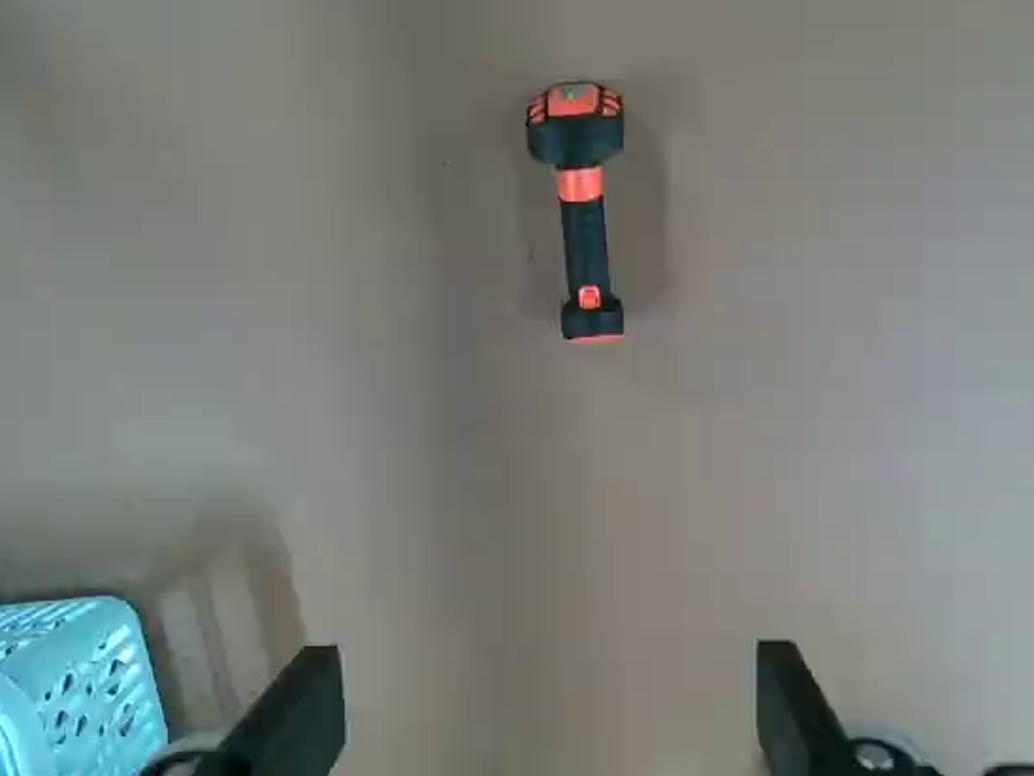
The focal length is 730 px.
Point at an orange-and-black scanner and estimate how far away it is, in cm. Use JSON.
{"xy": [575, 121], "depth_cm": 49.2}
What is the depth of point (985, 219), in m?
0.58
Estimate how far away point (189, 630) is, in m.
0.67
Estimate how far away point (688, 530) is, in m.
0.64
